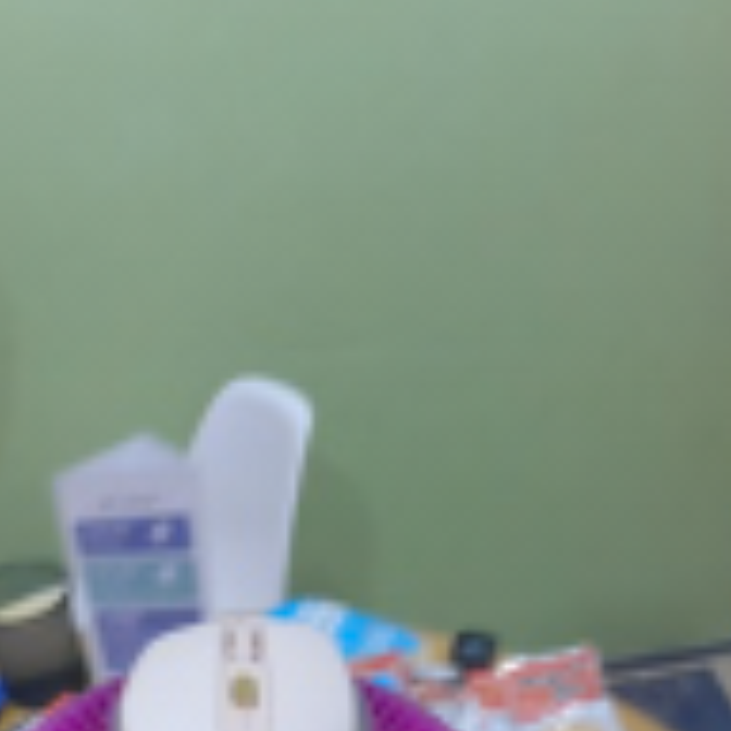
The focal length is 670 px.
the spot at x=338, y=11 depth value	107.0 centimetres
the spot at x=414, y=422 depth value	127.3 centimetres
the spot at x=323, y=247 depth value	117.5 centimetres
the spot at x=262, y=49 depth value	107.5 centimetres
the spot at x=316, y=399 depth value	124.5 centimetres
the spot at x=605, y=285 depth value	123.7 centimetres
